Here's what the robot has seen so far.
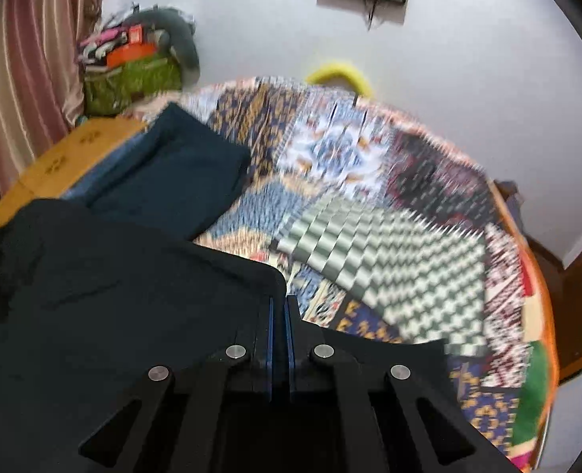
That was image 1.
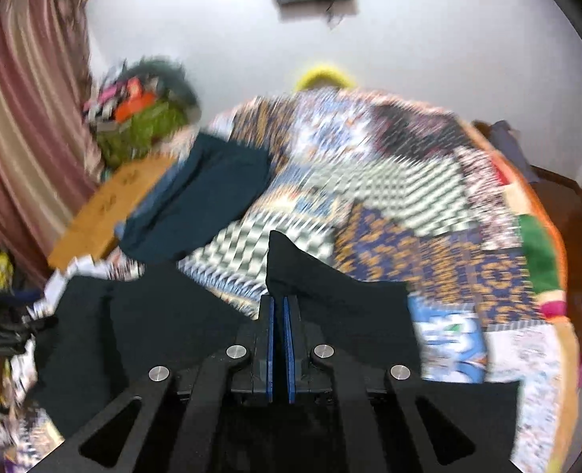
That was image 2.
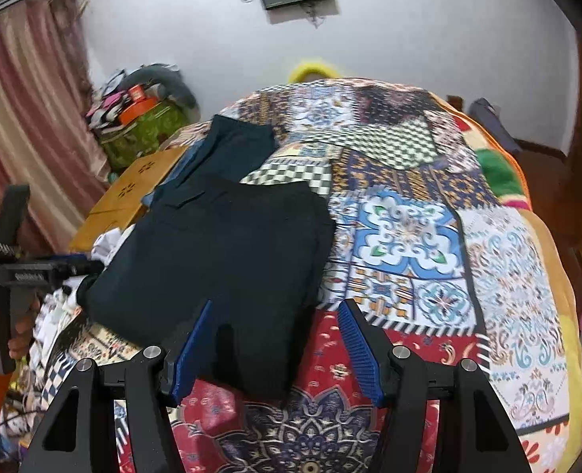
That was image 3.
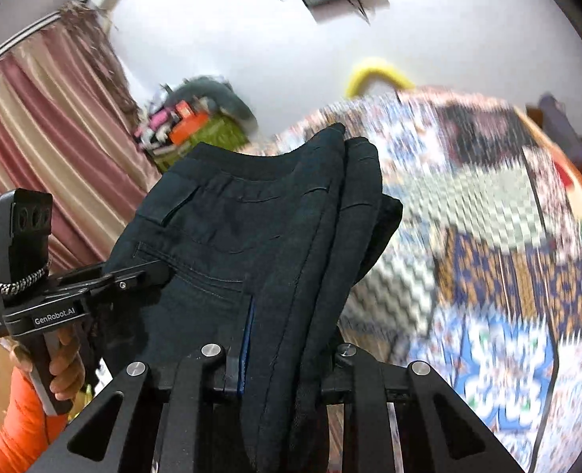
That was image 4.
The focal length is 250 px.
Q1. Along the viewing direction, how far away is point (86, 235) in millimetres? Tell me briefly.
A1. Approximately 1170 millimeters.

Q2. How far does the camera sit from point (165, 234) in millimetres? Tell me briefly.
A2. 174 millimeters.

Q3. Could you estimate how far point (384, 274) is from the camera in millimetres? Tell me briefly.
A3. Close to 297 millimeters.

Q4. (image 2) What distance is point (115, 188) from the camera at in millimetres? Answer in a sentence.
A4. Its depth is about 708 millimeters.

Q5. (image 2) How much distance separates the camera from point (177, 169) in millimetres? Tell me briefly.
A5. 519 millimeters.

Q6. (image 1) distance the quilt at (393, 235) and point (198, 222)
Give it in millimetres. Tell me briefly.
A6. About 244 millimeters.

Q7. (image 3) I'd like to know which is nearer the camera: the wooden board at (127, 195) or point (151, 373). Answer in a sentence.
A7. Point (151, 373) is nearer the lens.

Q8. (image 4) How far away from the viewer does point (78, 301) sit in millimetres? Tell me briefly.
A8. Looks like 102 millimeters.

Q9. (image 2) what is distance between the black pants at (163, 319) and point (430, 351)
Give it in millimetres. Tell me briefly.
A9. roughly 257 millimeters

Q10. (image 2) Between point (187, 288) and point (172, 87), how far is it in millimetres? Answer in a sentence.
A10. I'd say 1587 millimeters.

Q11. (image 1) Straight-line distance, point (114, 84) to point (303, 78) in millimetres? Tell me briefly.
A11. Around 1059 millimeters.

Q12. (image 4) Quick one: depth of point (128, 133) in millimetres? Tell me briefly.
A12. 1468 millimeters, roughly.

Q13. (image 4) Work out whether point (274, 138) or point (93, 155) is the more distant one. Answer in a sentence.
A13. Point (93, 155) is farther.

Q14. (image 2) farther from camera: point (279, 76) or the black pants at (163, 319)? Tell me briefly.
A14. Looks like point (279, 76).

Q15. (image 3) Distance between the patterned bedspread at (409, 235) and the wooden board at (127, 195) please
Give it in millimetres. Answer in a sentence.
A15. The distance is about 824 millimeters.

